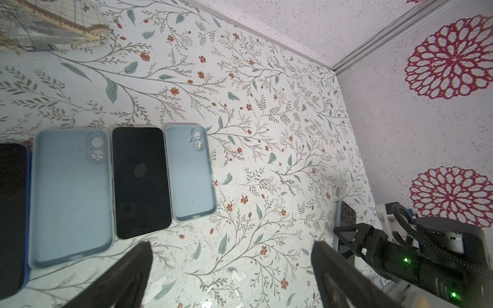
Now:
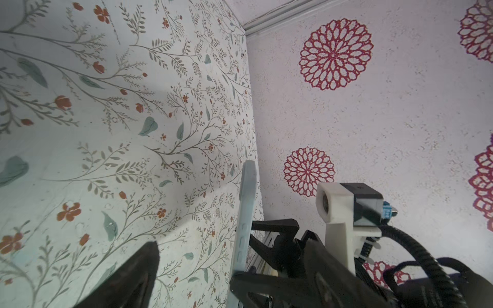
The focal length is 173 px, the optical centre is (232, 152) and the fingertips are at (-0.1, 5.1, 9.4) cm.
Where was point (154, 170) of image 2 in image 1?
[276, 184]
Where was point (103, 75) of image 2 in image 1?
[251, 135]
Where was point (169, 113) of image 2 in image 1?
[282, 149]
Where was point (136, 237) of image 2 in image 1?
[271, 223]
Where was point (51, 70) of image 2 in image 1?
[235, 137]
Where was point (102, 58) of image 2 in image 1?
[250, 127]
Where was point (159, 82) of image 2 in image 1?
[275, 132]
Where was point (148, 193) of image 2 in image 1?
[275, 198]
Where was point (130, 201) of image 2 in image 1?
[266, 200]
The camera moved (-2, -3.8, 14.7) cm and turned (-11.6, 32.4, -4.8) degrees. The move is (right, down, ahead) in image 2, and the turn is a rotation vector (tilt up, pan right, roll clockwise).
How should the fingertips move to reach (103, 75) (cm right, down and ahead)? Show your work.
Match in image 1: (251, 135)
Lens distortion: small
With the camera's turn undone = (251, 135) rotated by (11.6, -32.4, 4.8) degrees = (149, 91)
Disparity in x = 149 - 103 = 46 px
Pixels from centre = 149 - 232 = -83 px
Depth = (focal length * move right - pixels from centre * move ahead) / disparity = (173 * (-2) - (-83) * 14.7) / 46 = (-346 - (-1220.1)) / 46 = 874.1 / 46 = 19.0 cm
Right of the camera ~ -14.0 cm
Down from the camera ~ -7.9 cm
Offset = (right, down, depth) - fingertips = (-14.0, -7.9, 19.0) - (-0.1, 5.1, 9.4) = (-13.9, -13.0, 9.6) cm
Between the fingers? no
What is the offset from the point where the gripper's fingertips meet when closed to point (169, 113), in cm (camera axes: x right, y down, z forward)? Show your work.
Match in image 1: (282, 149)
Lens distortion: small
With the camera's turn undone = (282, 149) rotated by (11.6, -32.4, 4.8) degrees = (183, 112)
Disparity in x = 183 - 169 = 14 px
Pixels from centre = 183 - 232 = -49 px
Depth = (focal length * move right - pixels from centre * move ahead) / disparity = (173 * (-2) - (-49) * 14.7) / 14 = (-346 - (-720.3)) / 14 = 374.3 / 14 = 26.7 cm
Right of the camera ~ -9.6 cm
Down from the camera ~ -5.7 cm
Offset = (right, down, depth) - fingertips = (-9.6, -5.7, 26.7) - (-0.1, 5.1, 9.4) = (-9.5, -10.8, 17.3) cm
Between the fingers? no
